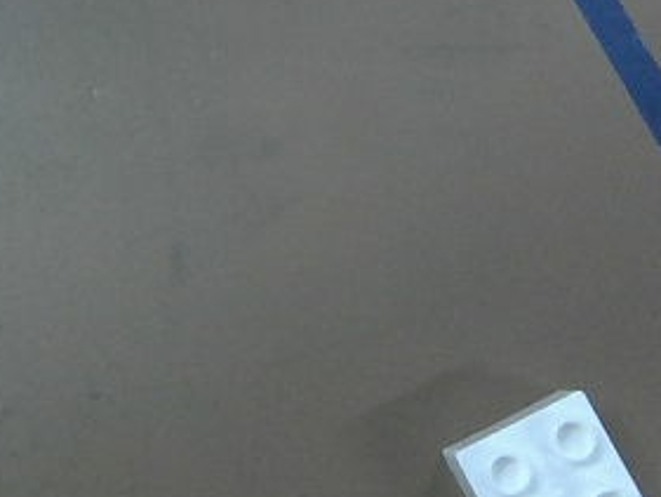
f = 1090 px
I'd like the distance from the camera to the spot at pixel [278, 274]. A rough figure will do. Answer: Looks like 10 in.
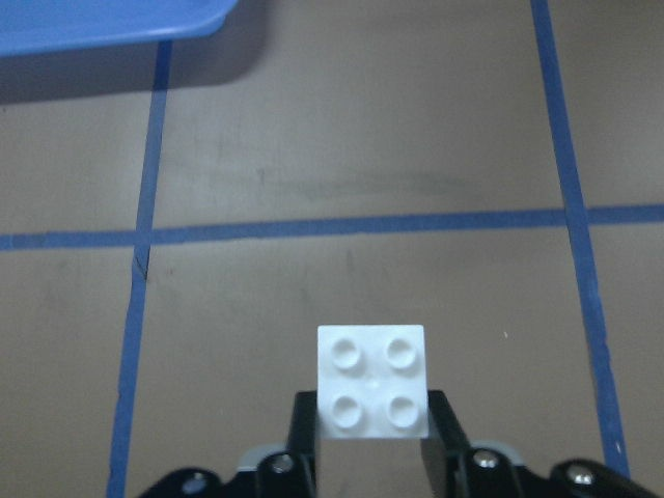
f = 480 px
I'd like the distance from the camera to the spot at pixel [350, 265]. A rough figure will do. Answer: Looks like 10 in.
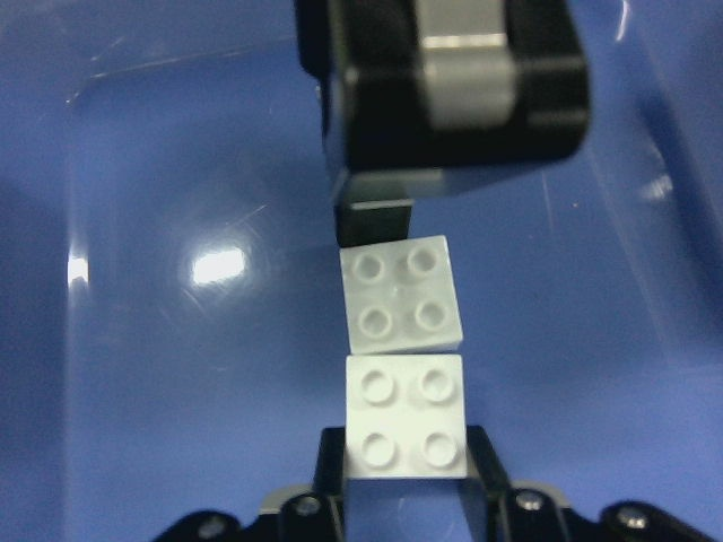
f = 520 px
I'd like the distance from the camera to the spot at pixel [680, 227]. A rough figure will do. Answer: Looks like 7 in.
